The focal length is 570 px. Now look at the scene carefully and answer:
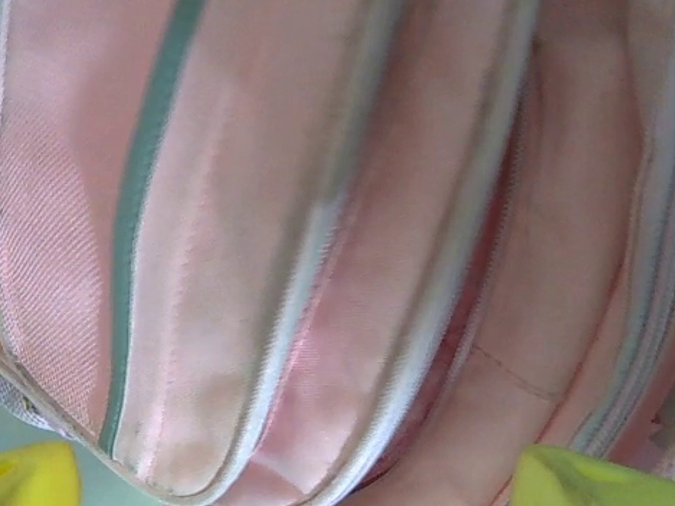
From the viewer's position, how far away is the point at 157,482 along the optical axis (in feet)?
0.603

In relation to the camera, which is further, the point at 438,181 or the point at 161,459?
the point at 161,459

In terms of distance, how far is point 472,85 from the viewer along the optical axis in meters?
0.134

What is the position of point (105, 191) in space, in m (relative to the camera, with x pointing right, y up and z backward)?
(-0.070, 0.018, -0.165)

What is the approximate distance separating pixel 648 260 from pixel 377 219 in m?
0.061

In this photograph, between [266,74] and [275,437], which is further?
[275,437]

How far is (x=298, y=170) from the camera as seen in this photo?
13.6 cm

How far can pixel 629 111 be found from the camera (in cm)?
13.4

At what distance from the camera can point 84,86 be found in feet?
0.551

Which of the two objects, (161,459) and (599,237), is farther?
(161,459)

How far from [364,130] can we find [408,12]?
0.095 feet

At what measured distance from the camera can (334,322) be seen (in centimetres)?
15.5

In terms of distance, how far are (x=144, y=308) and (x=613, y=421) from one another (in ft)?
0.418

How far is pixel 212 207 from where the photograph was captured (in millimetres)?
142

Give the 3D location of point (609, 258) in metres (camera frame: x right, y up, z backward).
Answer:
(0.064, -0.001, -0.138)

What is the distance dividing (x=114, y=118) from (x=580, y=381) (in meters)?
0.145

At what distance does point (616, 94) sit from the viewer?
0.443 feet

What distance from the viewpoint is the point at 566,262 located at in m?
0.143

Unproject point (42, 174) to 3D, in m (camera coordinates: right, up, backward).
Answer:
(-0.102, 0.027, -0.188)

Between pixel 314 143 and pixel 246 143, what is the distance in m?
0.017

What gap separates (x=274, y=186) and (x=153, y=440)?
9.8 cm
